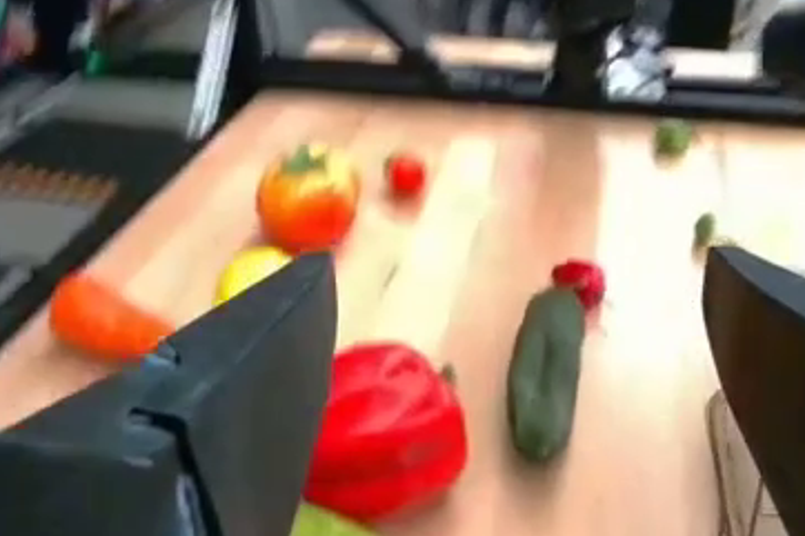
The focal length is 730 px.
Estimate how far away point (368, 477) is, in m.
0.330
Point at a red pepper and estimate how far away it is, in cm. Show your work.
Location: (390, 452)
Edges: (376, 517), (413, 350)
Span in pixels = √((413 − 376)² + (517 − 350)²) = 171 px
Physical span ≈ 7.7 cm
Distance from the camera = focal length × physical span ÷ span in pixels = 730 × 7.7 ÷ 171 = 32.9 cm
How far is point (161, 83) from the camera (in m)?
0.827
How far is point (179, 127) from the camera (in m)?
0.732
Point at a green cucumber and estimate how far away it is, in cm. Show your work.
Location: (543, 374)
Edges: (511, 370), (577, 379)
Span in pixels = √((577 − 511)² + (379 − 370)²) = 67 px
Physical span ≈ 3.8 cm
Distance from the camera = focal length × physical span ÷ span in pixels = 730 × 3.8 ÷ 67 = 41.4 cm
